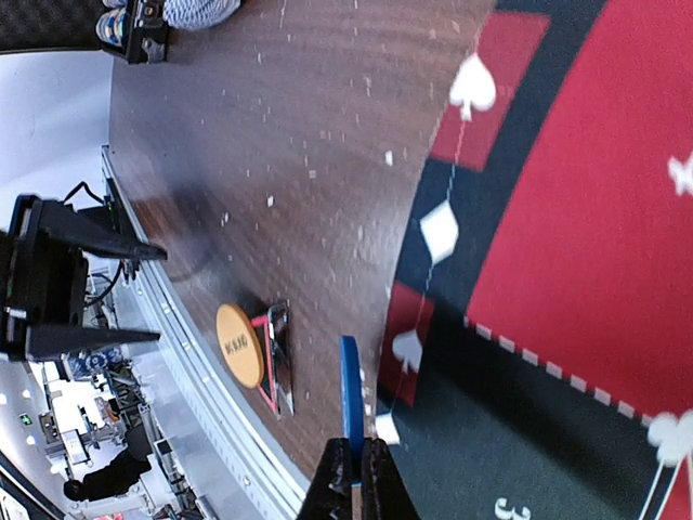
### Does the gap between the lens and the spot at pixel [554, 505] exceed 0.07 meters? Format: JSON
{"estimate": true}

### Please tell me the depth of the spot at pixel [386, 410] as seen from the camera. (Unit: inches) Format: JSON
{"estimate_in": 5}

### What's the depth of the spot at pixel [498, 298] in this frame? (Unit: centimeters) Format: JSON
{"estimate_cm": 9}

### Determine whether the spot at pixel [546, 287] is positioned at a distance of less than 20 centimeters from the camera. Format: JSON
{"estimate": true}

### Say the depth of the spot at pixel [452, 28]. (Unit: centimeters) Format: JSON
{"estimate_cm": 9}

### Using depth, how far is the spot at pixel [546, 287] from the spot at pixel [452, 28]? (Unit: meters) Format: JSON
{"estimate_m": 0.07}

